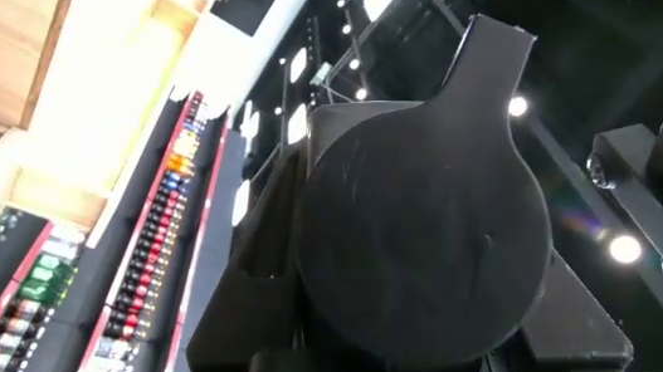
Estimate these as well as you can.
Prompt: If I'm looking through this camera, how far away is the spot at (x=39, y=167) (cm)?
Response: 75.8 cm

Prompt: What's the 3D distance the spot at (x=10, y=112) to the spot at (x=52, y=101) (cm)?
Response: 9.5 cm

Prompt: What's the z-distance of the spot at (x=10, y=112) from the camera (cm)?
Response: 67.6 cm

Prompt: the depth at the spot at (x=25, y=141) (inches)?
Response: 28.8 in

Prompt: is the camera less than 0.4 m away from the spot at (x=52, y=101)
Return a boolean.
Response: False

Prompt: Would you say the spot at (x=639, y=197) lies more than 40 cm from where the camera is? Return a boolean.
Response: False

